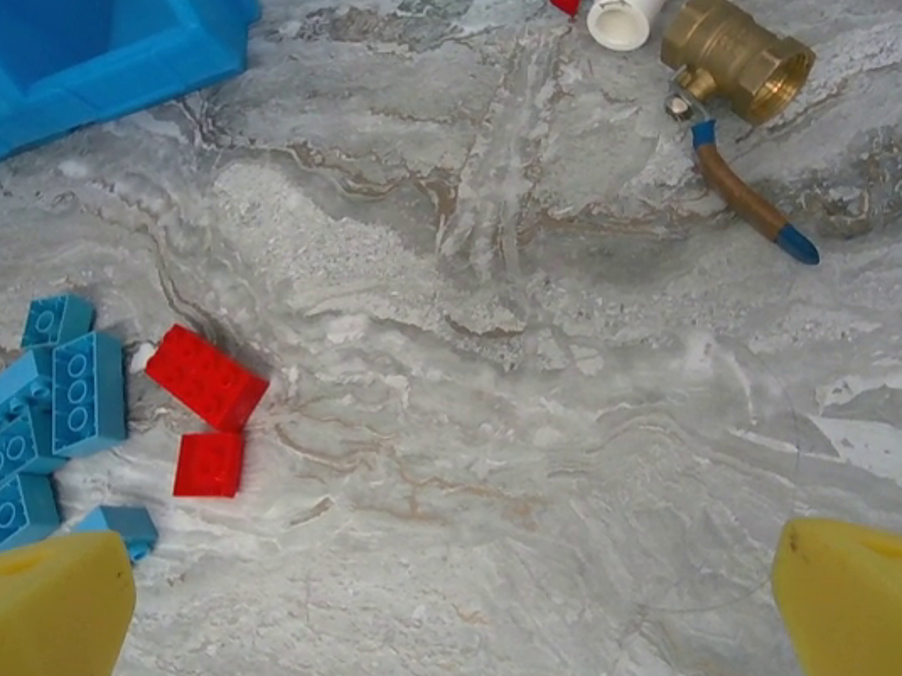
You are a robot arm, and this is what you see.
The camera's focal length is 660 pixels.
Is a right pan the correct fix for the brass fitting being off-centre?
Options: yes | no
Answer:
yes
Turning the camera which way, right or left, would fail to move the blue lego at <90, 373> toward the centre of the frame?
Options: left | right
Answer:
right
Suppose the picture is drawn on a screen starting at its bottom row. Which shows up first, the blue lego at <90, 373> or the brass fitting?
Options: the blue lego | the brass fitting
Answer:
the blue lego
After mirroring the image top-to-bottom, which would appear higher, the brass fitting or the blue lego at <90, 373>?
Options: the brass fitting | the blue lego
Answer:
the blue lego
Which object has less sideways clearance from the picture's right border, the blue lego at <90, 373> or the brass fitting?
Options: the brass fitting | the blue lego
Answer:
the brass fitting
